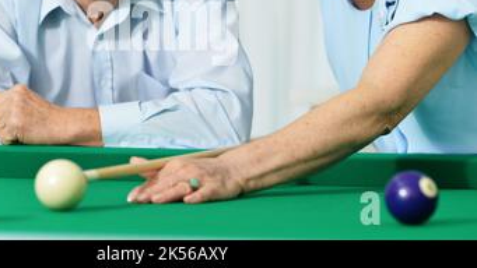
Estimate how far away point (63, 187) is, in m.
2.068
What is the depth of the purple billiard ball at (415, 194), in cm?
200.8
